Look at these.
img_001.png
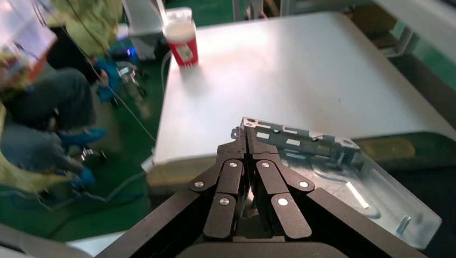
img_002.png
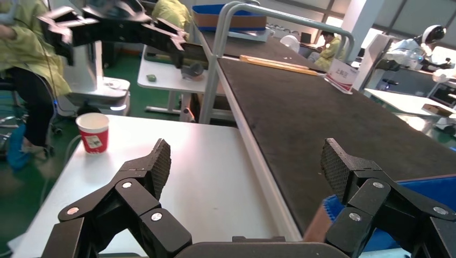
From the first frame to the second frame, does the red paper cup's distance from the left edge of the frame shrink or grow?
Shrink
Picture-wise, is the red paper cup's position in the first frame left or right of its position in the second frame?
Right
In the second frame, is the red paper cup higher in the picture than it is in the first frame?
No
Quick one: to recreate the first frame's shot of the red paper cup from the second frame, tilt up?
No
